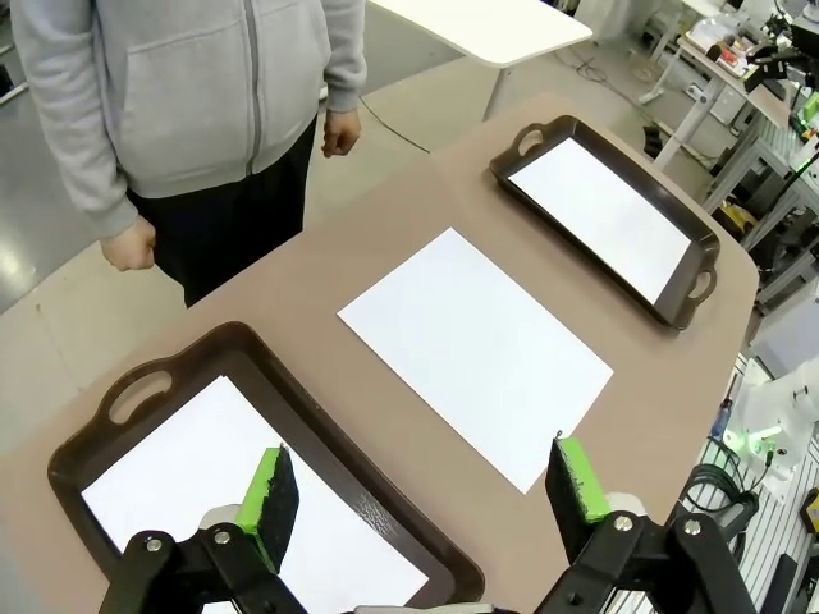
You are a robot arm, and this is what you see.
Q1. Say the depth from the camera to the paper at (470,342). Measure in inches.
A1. It's 21.6 inches away.

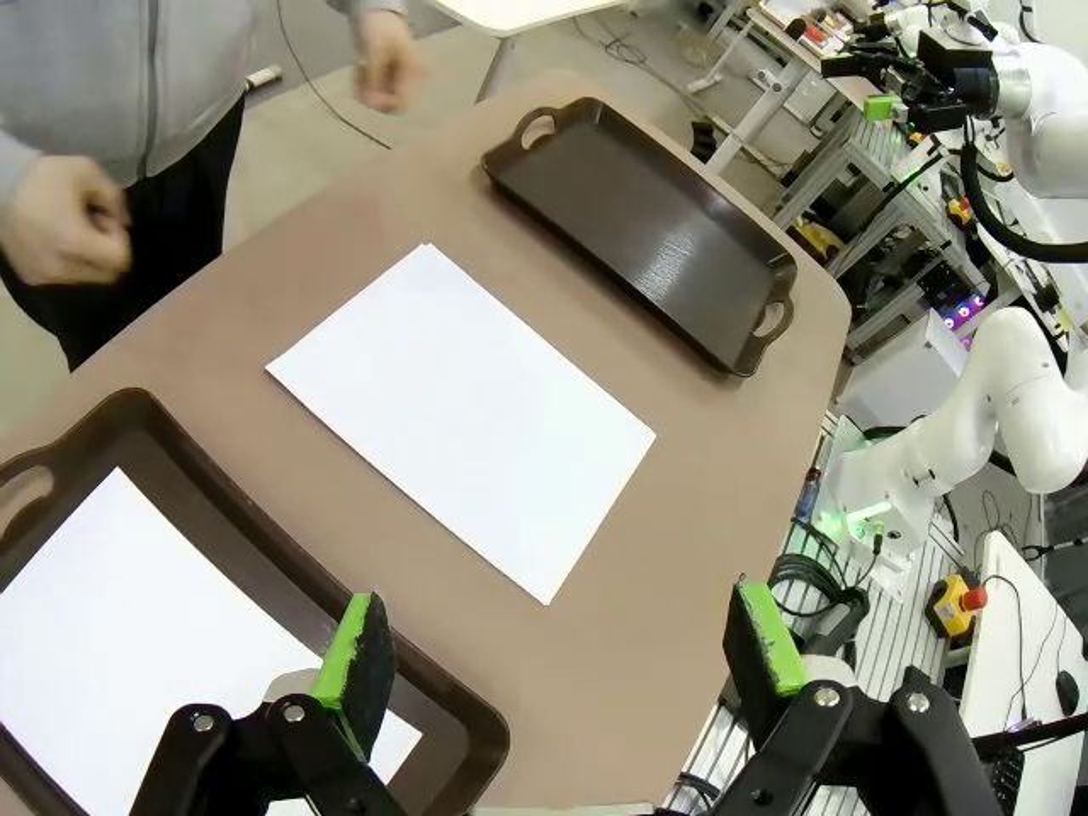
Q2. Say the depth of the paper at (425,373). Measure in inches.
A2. It's 20.7 inches away.

